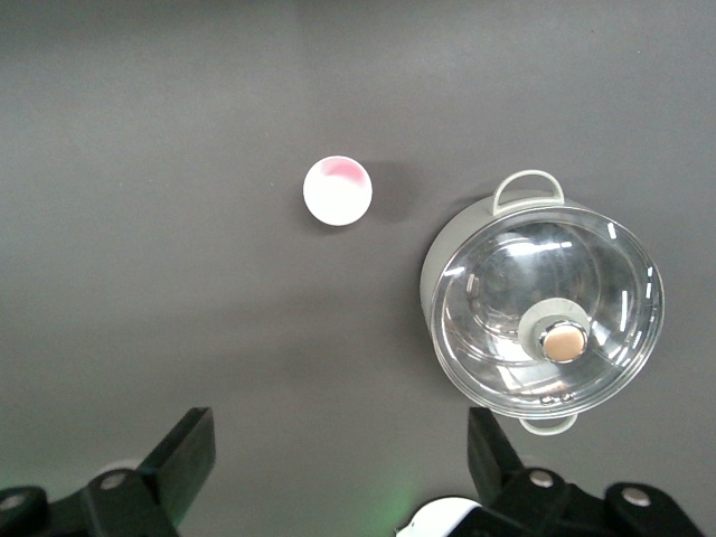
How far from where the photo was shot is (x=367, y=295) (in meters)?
0.592

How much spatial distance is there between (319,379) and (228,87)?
409 millimetres

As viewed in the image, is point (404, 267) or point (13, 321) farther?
point (13, 321)

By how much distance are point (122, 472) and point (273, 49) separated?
1.701 ft

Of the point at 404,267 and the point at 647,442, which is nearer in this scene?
the point at 404,267

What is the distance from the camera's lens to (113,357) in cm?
63.7

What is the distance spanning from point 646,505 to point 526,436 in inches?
23.89

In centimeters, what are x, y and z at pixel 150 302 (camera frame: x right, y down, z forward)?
(-29.9, 4.6, 61.1)

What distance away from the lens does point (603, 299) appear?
0.514 meters

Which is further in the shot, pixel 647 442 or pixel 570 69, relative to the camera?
pixel 647 442

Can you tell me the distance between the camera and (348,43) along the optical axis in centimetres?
51.2

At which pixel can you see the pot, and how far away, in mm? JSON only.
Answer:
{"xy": [540, 312], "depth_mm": 426}

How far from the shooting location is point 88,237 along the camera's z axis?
0.591 meters

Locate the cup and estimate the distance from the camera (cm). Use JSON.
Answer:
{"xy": [338, 191], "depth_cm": 53.7}

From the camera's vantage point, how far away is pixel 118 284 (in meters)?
0.607

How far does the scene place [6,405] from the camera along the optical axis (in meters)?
0.666

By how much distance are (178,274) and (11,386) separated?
0.335 m

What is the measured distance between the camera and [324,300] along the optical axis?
59.7cm

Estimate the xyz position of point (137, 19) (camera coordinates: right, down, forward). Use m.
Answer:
(-0.270, -0.303, 0.517)
